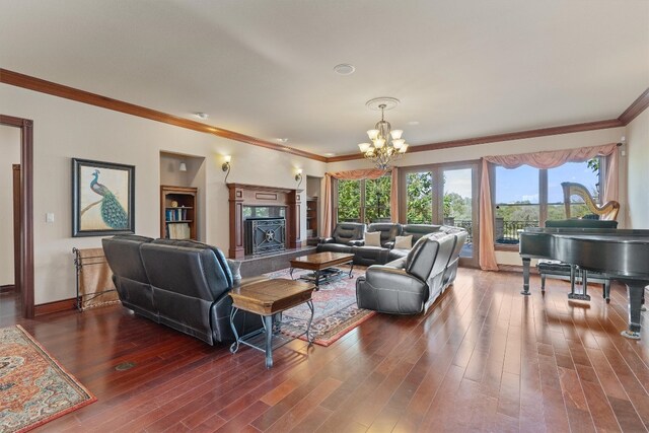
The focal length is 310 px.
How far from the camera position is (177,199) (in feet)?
19.7

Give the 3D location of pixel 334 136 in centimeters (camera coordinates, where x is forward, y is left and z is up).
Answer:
(657, -21, 171)

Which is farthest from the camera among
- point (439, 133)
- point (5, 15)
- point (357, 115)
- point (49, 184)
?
point (439, 133)

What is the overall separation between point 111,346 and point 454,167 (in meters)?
6.97

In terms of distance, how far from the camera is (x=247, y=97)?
4363mm

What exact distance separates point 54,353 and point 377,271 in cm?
330

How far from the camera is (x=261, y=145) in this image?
22.7 feet

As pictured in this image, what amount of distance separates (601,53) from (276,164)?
5.79m

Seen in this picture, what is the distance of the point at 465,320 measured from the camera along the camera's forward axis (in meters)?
3.54

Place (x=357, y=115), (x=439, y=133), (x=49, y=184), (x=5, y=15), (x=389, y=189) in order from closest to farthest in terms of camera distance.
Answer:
(x=5, y=15) < (x=49, y=184) < (x=357, y=115) < (x=439, y=133) < (x=389, y=189)

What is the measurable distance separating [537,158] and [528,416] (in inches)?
220

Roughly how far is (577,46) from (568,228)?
98.3 inches

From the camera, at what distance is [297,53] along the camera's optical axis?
3.12 m

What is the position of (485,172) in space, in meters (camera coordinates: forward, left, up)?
(6.56, -3.44, 0.93)

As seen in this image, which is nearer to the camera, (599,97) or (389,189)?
(599,97)

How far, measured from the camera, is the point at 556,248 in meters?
3.57

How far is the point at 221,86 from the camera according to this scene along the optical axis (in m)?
3.98

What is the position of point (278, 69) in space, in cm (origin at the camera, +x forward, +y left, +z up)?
(347, 52, 166)

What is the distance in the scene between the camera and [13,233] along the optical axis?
495 centimetres

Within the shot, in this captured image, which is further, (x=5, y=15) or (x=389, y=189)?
(x=389, y=189)

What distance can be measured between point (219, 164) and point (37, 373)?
14.2 feet

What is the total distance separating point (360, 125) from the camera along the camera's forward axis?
5723mm

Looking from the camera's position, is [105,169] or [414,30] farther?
[105,169]
